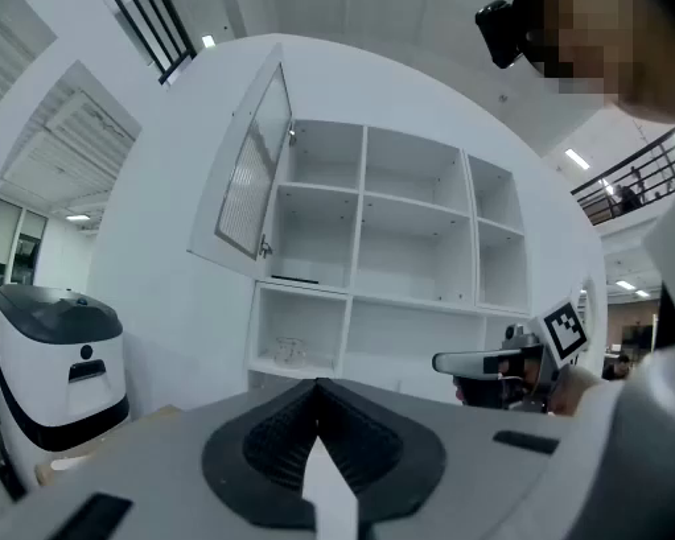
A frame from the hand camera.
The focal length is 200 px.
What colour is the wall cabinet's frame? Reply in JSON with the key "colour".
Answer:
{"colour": "white"}
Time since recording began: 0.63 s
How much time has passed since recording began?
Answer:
0.63 s have passed since recording began.
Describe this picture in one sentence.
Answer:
A wide-angle view from a gripper shows a mostly empty wall cabinet with shelves, a rounded machine on the left, and part of a person holding a device with a square black-and-white marker on the right.
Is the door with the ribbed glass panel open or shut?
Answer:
The door with the ribbed glass panel is open.
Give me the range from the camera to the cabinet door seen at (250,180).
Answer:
41.2 cm
